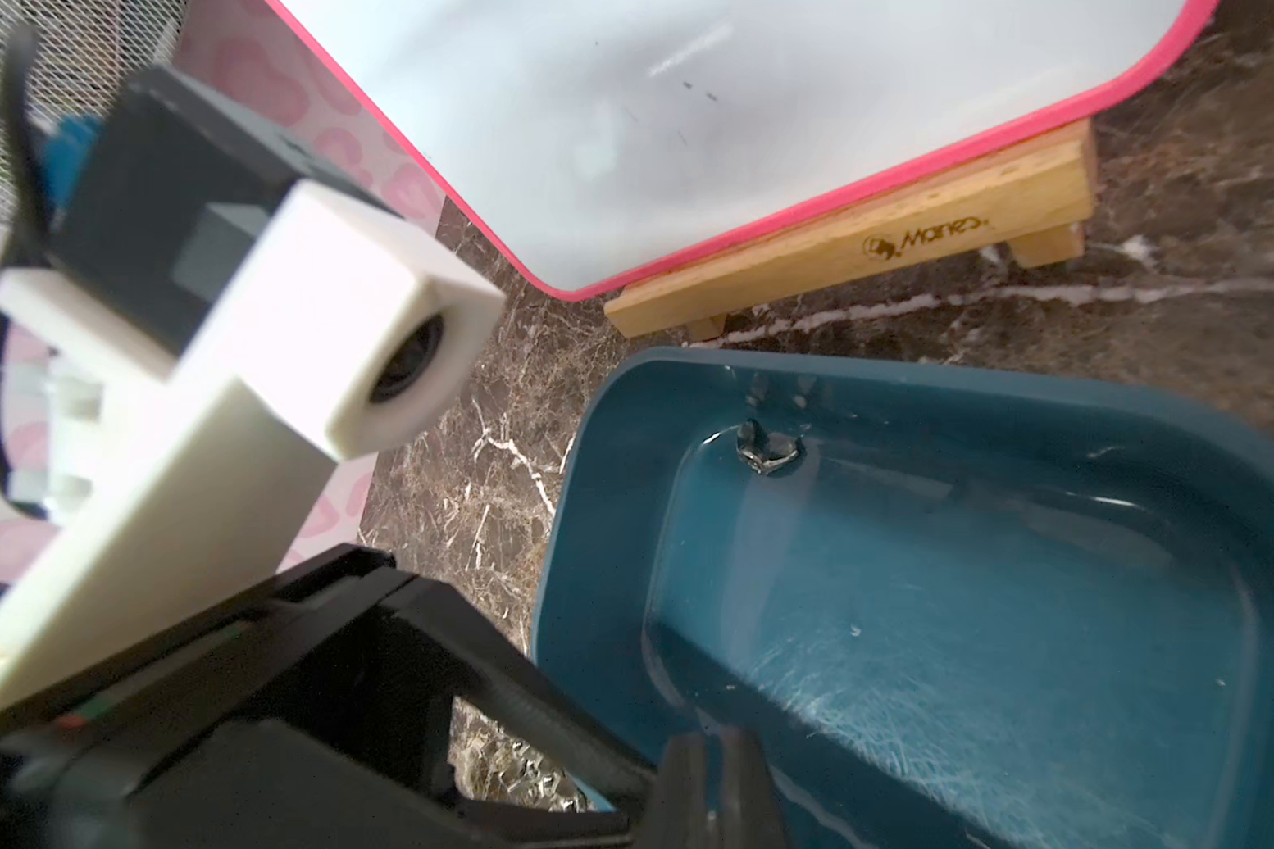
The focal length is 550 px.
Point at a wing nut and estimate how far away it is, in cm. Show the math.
Pixel: (764, 449)
Edge pixels: (736, 437), (791, 462)
Size in pixels = sqrt((791 - 736)^2 + (462 - 437)^2) = 60 px
True size: about 2.9 cm
Depth = focal length * true size / size in pixels = 550 * 2.9 / 60 = 26.6 cm
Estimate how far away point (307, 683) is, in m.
0.099
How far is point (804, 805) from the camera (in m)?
0.217
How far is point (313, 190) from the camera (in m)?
0.071
